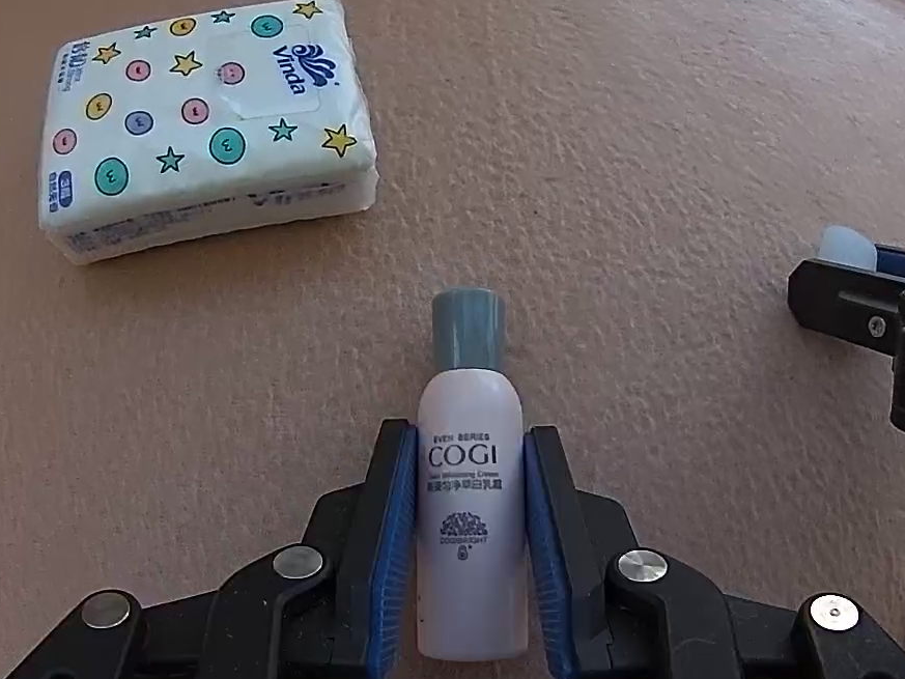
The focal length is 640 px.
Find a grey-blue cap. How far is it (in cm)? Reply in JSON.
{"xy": [470, 332], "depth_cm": 12.5}
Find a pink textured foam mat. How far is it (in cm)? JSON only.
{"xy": [569, 83], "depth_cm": 18.4}
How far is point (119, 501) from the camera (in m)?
0.114
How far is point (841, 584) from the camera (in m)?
0.133
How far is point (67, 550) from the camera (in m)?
0.107
